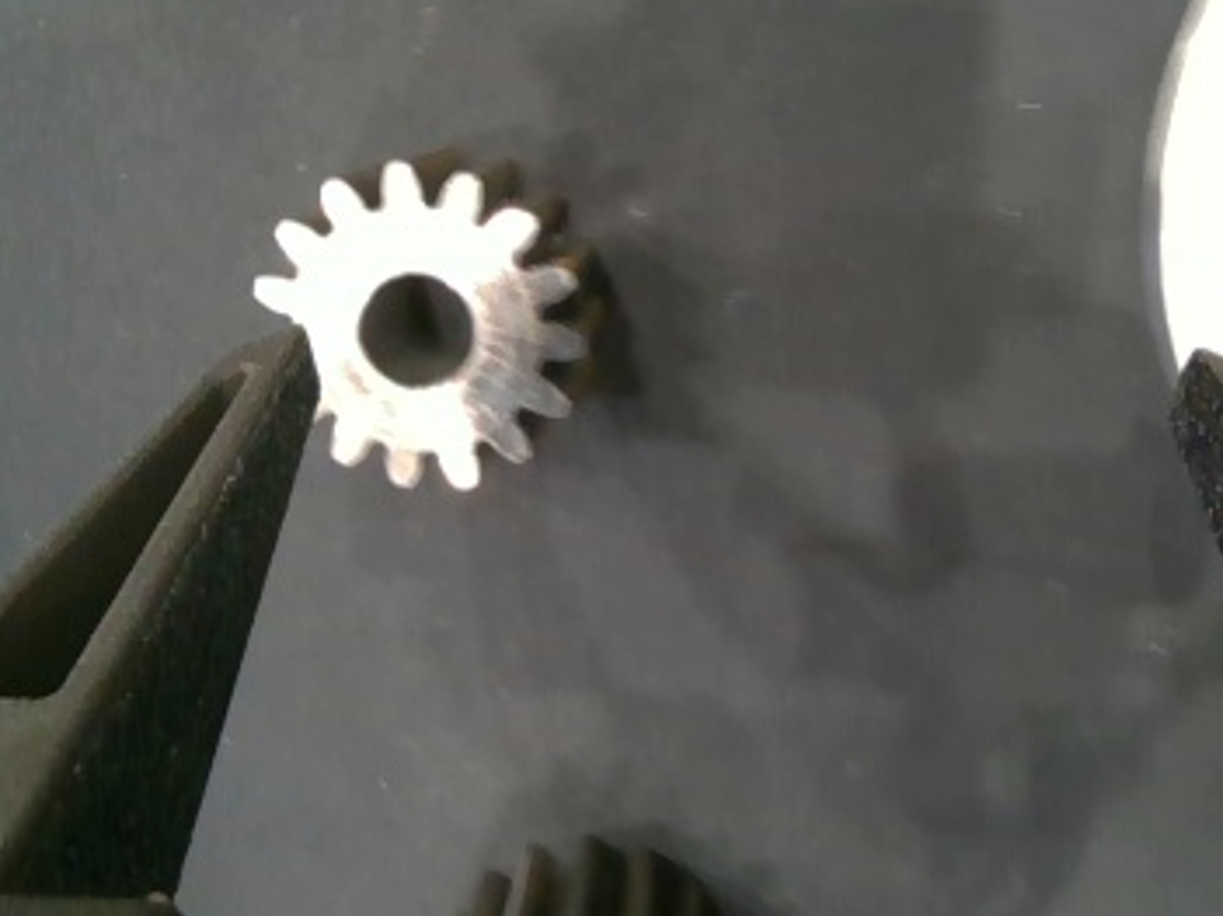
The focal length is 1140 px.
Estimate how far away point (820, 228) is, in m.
0.161
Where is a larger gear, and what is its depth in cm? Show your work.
Position in the image: (416, 301)
Endpoints: (376, 204), (499, 454)
Size in the image = √((499 − 376)² + (454 − 204)²) = 279 px
True size ≈ 3.5 cm
Distance from the camera = focal length × true size ÷ size in the image = 1140 × 3.5 ÷ 279 = 14.3 cm
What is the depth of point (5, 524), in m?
0.181
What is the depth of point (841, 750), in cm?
18.6
